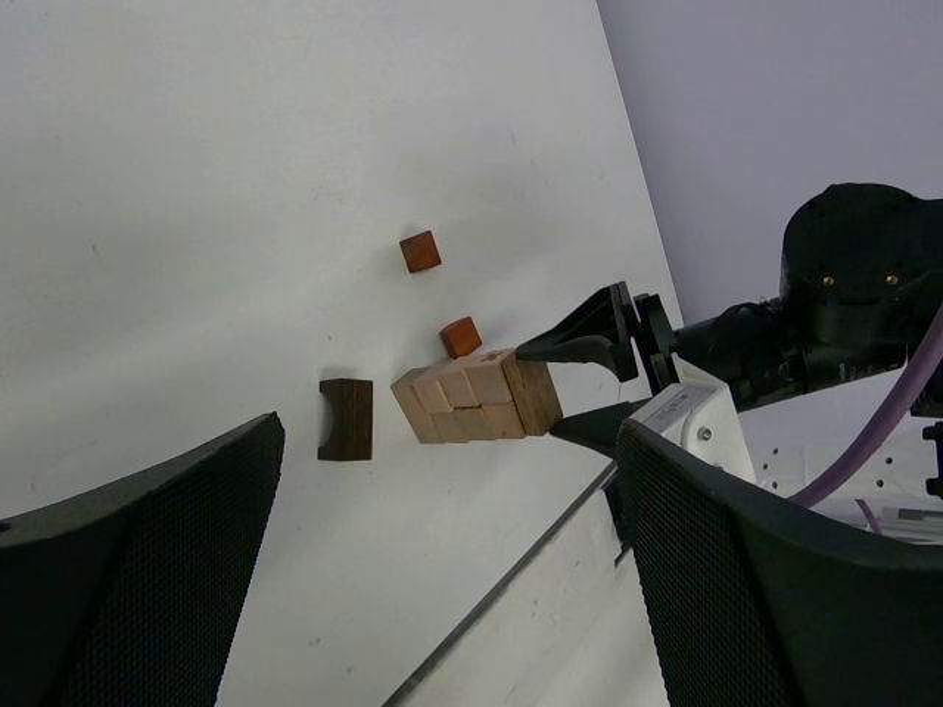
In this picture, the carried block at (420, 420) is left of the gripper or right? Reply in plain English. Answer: To reach the carried block at (420, 420), the hand has to go left.
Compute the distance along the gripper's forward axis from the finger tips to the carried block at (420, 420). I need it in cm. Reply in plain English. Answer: For the fingertips to be even with the carried block at (420, 420), the arm must advance 18.5 centimetres.
